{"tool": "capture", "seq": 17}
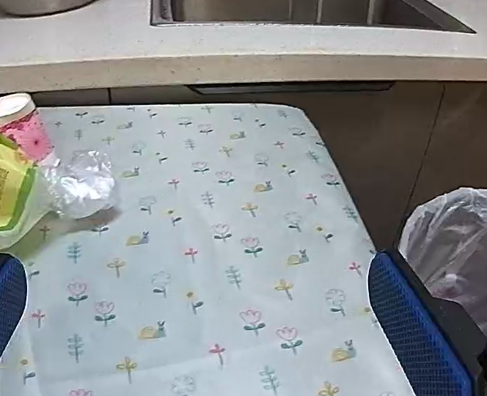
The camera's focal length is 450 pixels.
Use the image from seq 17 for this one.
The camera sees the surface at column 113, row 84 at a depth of 54.6 cm.
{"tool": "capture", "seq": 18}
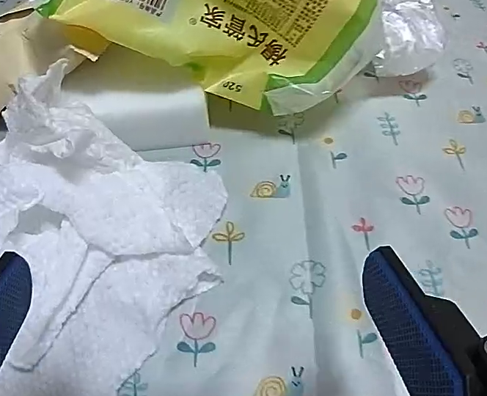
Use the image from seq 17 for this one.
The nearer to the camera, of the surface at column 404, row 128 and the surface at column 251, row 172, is the surface at column 251, row 172.
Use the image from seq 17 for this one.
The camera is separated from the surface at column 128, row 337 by 31.1 cm.
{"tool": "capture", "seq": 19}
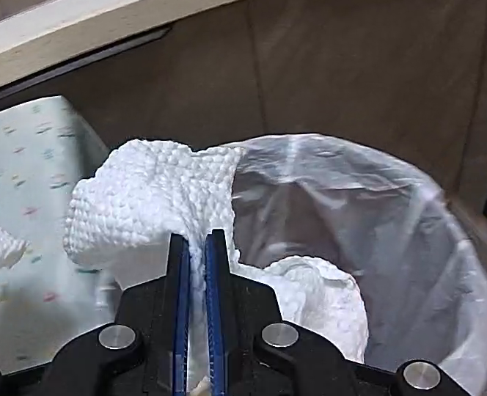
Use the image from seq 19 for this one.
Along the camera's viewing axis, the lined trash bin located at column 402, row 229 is 33.2 cm out.
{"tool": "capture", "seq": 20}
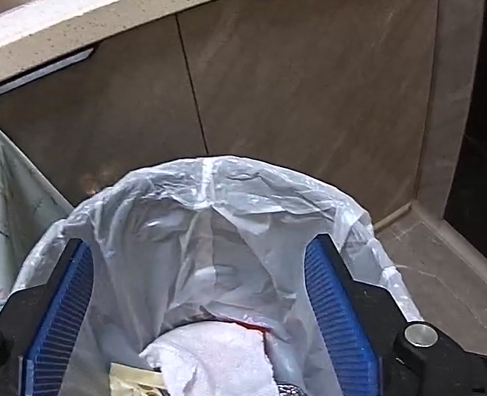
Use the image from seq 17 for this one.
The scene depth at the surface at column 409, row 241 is 40.1 cm.
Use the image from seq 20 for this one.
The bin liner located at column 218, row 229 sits 36.1 cm from the camera.
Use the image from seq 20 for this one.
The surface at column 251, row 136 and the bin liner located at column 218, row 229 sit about 36.9 cm from each other.
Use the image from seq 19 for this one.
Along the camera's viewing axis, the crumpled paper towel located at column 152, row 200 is 13.7 cm out.
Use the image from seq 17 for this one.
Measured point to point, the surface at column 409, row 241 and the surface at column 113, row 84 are 39.5 cm apart.
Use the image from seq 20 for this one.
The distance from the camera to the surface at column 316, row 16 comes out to 62.3 cm.
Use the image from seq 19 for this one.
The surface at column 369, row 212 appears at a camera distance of 35.6 cm.
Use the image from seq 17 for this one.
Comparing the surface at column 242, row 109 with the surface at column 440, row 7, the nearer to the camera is the surface at column 242, row 109.
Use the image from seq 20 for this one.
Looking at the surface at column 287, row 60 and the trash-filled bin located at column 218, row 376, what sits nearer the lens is the trash-filled bin located at column 218, row 376.
